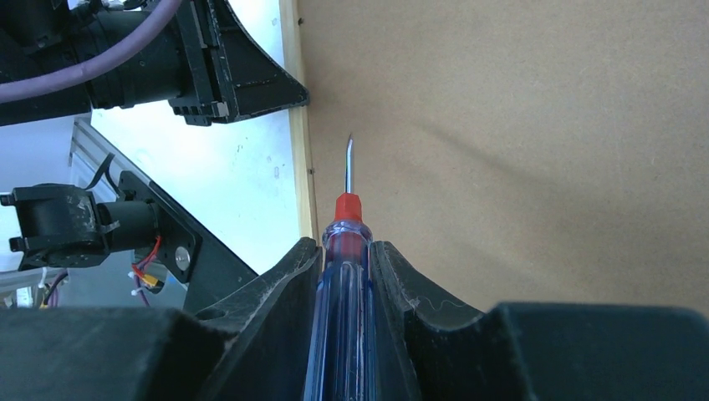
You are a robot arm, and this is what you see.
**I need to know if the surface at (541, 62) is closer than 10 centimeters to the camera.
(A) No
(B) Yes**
A

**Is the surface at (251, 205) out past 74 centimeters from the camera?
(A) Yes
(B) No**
B

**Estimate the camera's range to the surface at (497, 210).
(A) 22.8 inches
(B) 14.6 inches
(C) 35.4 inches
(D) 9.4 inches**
D

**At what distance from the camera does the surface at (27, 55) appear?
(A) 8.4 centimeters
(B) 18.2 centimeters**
B

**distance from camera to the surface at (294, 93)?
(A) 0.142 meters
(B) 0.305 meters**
B

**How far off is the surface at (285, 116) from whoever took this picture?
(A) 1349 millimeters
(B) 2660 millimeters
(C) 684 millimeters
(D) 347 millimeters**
D

